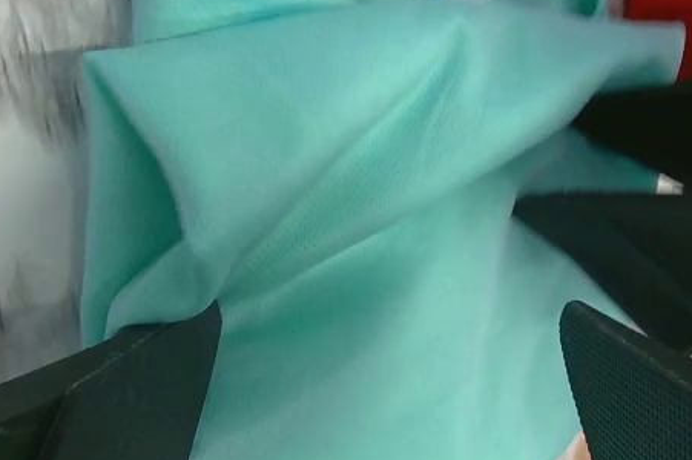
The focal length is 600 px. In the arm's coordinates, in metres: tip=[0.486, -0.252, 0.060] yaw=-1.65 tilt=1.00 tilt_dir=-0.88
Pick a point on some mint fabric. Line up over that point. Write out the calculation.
Mint fabric: at (318, 138)
Going straight down, the gripper lands at: (306, 286)
Gap right in the picture ≈ -0.009 m
Gap up in the picture ≈ 0.042 m
Picture right, in the arm's axes = (cos(yaw), sin(yaw)) = (cos(-1.65), sin(-1.65)) = (-0.079, -0.997)
Picture up, in the arm's axes = (-sin(yaw), cos(yaw)) = (0.997, -0.079)
Move = gap right * picture right + gap up * picture up = -0.009 * (-0.079, -0.997) + 0.042 * (0.997, -0.079) = (0.043, 0.006) m
Goal = tip + move = (0.486, -0.252) + (0.043, 0.006) = (0.529, -0.246) m
Distance to move = sqrt(0.043^2 + 0.006^2) = 0.043 m
Already lined up (within 0.02 m)? 0.043 >= 0.02, so no
